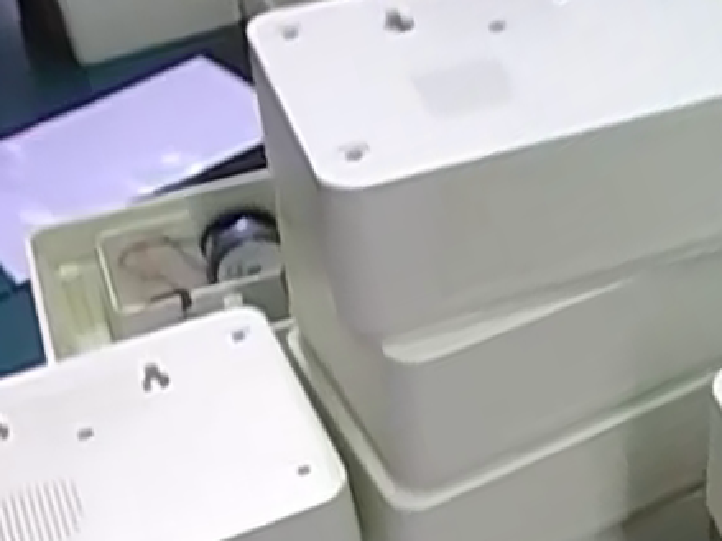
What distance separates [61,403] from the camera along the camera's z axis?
429mm

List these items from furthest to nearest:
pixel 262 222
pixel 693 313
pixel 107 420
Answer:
1. pixel 262 222
2. pixel 107 420
3. pixel 693 313

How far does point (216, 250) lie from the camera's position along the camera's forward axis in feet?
1.811

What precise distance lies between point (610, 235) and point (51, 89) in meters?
0.696

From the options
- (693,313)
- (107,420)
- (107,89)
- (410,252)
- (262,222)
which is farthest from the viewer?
(107,89)

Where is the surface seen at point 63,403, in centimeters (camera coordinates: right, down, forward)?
(-9.6, 4.4, 42.8)

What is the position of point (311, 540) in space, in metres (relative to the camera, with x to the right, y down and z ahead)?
(-0.015, 0.083, 0.393)

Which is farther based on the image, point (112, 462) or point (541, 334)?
point (112, 462)

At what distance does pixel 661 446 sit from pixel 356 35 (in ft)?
0.549

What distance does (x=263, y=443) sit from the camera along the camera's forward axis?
0.409m

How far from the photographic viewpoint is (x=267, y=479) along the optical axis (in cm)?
39.6

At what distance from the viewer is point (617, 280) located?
0.361 m

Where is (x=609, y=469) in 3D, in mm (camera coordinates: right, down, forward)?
(81, 66, 407)

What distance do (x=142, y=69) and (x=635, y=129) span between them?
0.546 m

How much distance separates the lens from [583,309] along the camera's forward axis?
14.29 inches

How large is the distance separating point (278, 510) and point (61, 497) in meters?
0.069

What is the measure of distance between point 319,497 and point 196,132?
0.408m

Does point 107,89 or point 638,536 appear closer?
point 638,536

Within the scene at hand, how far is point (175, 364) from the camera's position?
44.3cm

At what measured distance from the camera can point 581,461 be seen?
400mm

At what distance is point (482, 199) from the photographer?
32.9 centimetres

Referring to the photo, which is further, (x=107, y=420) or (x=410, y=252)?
(x=107, y=420)

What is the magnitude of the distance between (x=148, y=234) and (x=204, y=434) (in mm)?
148
